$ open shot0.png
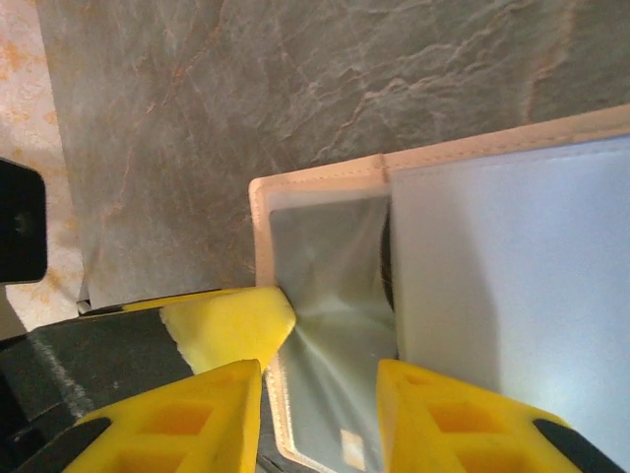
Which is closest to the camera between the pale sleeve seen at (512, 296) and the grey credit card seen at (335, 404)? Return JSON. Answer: {"estimate": "pale sleeve"}
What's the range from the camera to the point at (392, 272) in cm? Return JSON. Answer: {"estimate_cm": 9.8}
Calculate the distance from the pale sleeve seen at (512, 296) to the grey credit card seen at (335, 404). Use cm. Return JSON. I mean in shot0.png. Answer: {"estimate_cm": 7.2}
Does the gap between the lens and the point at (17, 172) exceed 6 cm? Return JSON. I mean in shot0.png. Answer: {"estimate": true}
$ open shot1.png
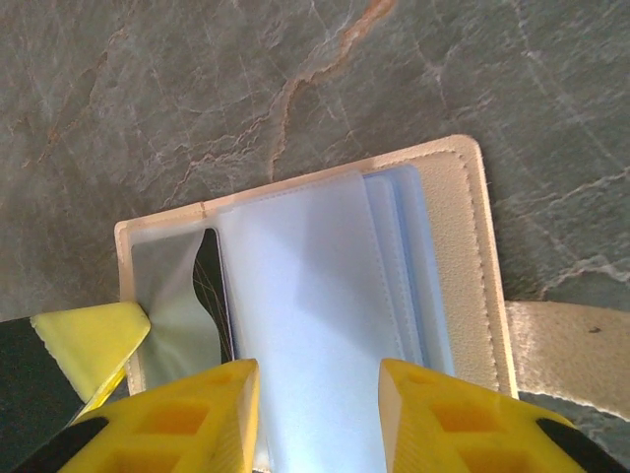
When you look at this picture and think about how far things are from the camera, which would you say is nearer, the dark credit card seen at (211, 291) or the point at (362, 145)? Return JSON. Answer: {"estimate": "point at (362, 145)"}
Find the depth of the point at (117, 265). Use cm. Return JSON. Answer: {"estimate_cm": 19.1}
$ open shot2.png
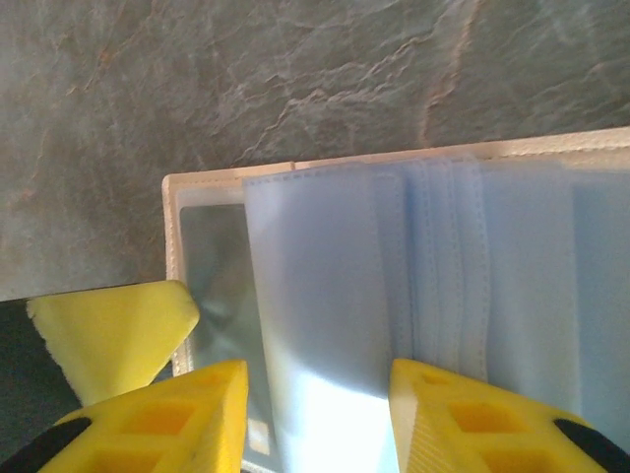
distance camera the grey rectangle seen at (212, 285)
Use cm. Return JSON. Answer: {"estimate_cm": 12.9}
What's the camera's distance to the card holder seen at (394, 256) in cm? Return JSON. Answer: {"estimate_cm": 8.4}
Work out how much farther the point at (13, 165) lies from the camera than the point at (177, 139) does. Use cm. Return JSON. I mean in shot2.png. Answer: {"estimate_cm": 14.1}
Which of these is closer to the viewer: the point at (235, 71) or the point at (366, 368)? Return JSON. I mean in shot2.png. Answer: {"estimate": "point at (366, 368)"}
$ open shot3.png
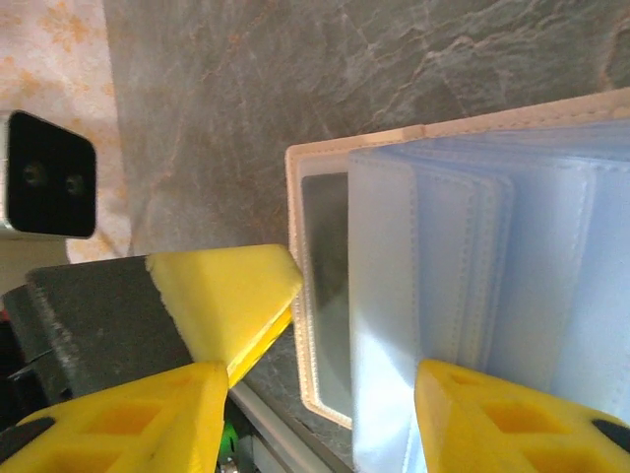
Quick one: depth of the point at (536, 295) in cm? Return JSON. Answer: {"estimate_cm": 7.4}
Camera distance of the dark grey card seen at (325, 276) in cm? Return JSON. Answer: {"estimate_cm": 14.1}
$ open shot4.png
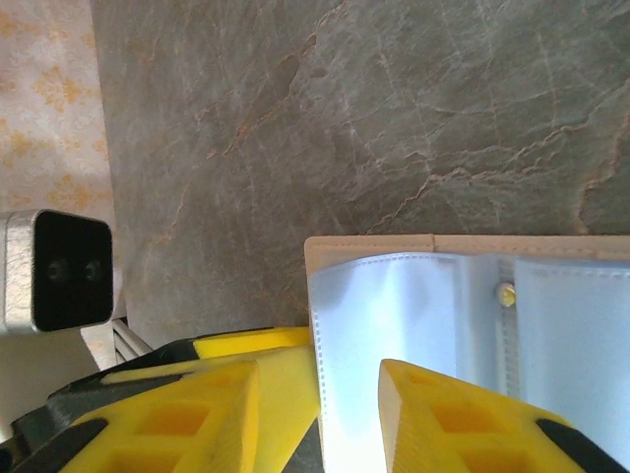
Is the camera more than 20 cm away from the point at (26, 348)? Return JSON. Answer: {"estimate": false}
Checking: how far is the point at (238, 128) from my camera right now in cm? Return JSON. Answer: {"estimate_cm": 20.9}
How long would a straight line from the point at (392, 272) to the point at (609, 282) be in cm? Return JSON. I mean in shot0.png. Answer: {"estimate_cm": 4.6}
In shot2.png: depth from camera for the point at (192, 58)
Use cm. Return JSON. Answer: {"estimate_cm": 13.5}
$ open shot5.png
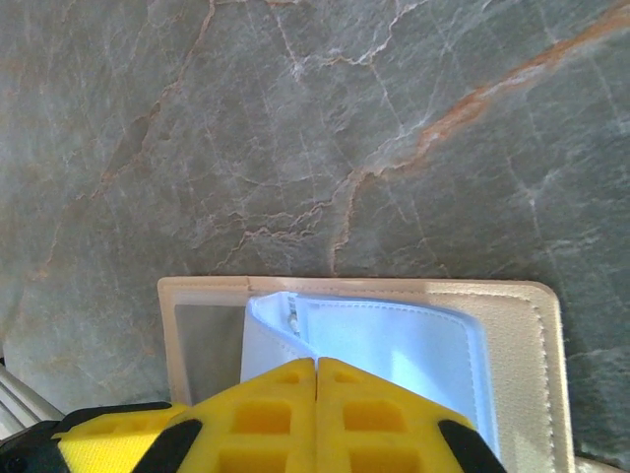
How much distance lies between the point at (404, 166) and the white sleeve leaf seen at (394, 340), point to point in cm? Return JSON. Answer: {"estimate_cm": 4.9}
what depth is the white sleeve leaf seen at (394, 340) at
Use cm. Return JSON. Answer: {"estimate_cm": 11.0}
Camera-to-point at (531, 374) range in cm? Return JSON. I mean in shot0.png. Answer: {"estimate_cm": 7.4}
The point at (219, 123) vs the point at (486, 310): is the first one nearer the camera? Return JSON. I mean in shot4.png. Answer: {"estimate": false}
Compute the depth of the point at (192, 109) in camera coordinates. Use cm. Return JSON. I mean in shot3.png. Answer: {"estimate_cm": 24.7}
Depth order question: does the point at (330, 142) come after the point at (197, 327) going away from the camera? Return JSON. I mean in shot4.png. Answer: {"estimate": false}
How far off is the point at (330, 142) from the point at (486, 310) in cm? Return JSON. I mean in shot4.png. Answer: {"estimate_cm": 8.6}
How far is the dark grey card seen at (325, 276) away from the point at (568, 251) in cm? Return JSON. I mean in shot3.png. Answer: {"estimate_cm": 8.4}
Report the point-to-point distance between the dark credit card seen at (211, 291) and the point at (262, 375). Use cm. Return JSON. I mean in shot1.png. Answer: {"estimate_cm": 3.7}
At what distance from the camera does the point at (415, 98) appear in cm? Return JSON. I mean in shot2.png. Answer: {"estimate_cm": 8.6}
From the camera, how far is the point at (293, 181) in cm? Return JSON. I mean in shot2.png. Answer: {"estimate_cm": 9.1}
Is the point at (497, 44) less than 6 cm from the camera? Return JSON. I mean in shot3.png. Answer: {"estimate": false}
